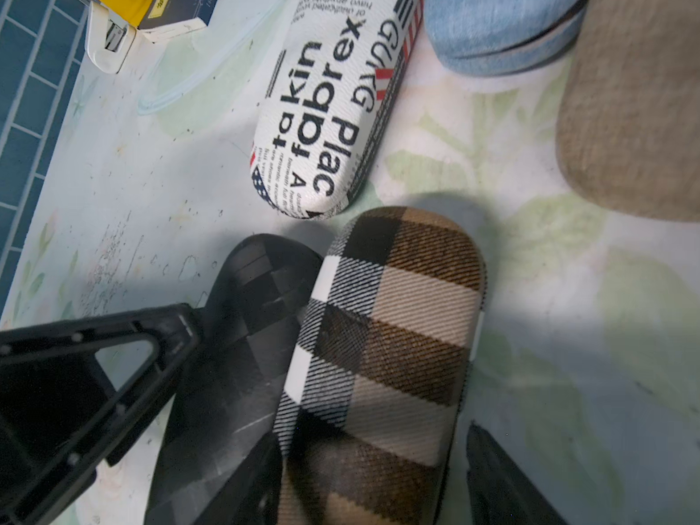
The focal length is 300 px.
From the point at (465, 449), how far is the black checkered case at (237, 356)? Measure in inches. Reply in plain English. Around 3.8 inches, point to point.
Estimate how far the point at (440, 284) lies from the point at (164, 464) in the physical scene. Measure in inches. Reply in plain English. About 5.3 inches.
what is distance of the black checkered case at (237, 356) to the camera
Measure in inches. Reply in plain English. 5.0 inches or so.
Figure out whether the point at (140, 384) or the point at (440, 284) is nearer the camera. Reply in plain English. Looks like the point at (440, 284).
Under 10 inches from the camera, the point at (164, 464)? yes
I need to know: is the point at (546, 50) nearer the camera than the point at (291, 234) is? yes
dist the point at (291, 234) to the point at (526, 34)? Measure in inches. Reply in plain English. Straight line: 5.4 inches.
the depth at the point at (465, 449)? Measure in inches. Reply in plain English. Depth: 4.2 inches.
